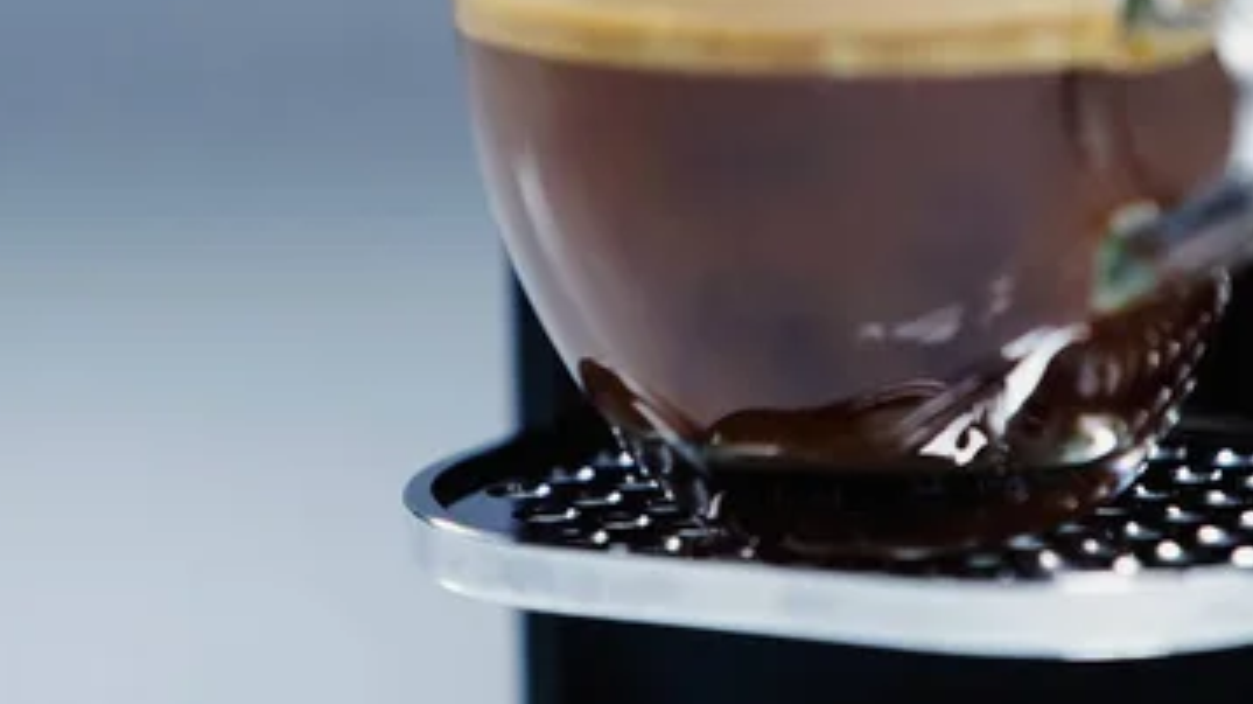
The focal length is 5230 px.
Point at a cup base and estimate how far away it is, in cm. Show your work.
Position in the image: (887, 502)
Edges: (670, 495), (1139, 474)
Apparent size = sqrt((1139 - 670)^2 + (495 - 474)^2) = 469 px
True size ≈ 4.3 cm
Depth = focal length * true size / apparent size = 5230 * 4.3 / 469 = 48.0 cm
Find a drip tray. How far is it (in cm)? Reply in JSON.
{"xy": [1027, 590], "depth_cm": 45.8}
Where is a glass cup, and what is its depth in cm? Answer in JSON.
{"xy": [897, 106], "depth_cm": 46.0}
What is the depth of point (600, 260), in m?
0.480
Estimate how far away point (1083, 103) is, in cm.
46.2
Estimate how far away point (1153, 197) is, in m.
0.467
